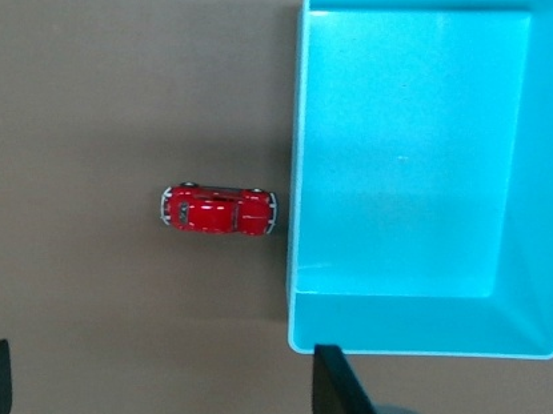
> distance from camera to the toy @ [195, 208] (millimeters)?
504 millimeters
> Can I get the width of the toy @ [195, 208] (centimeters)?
4.4 centimeters
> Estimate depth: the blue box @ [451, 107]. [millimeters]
503 millimeters
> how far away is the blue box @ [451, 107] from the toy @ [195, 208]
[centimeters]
27.0 centimeters
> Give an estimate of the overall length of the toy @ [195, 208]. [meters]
0.117 meters
